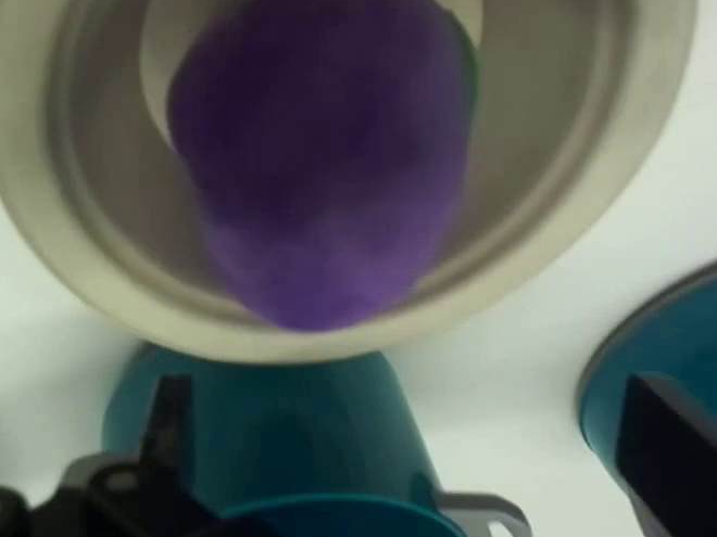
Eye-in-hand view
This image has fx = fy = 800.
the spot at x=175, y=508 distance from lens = 4.2 inches
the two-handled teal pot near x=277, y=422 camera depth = 8.7 inches
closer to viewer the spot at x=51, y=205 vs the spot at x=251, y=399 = the spot at x=51, y=205
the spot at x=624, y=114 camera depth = 7.8 inches
